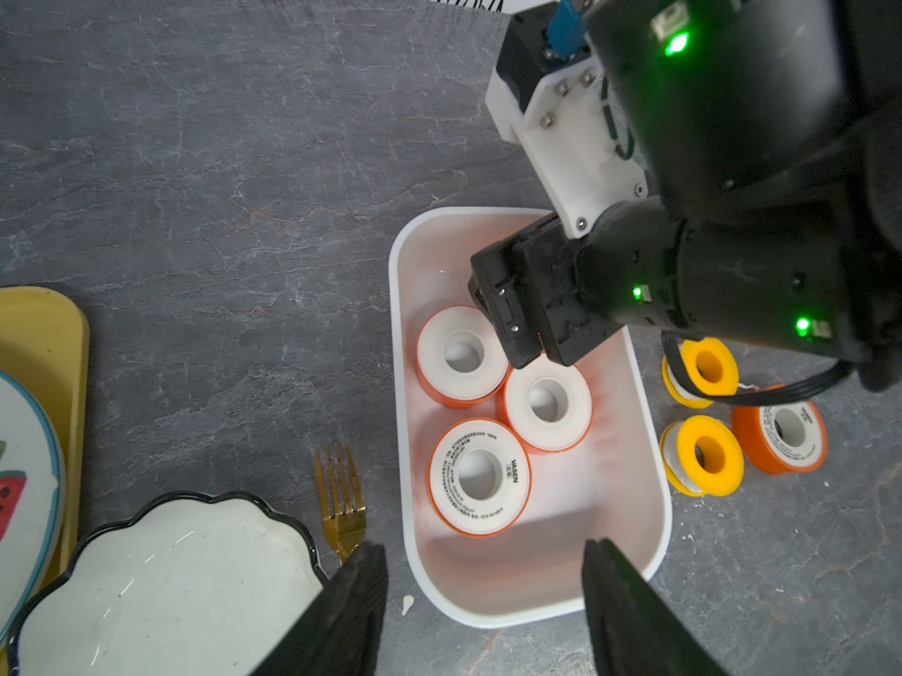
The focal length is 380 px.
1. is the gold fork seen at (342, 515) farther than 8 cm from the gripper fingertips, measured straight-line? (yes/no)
Yes
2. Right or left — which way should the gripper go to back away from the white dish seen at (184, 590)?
Right
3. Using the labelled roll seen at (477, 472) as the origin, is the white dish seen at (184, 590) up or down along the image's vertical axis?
Down
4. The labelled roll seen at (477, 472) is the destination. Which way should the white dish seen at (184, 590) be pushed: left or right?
Right
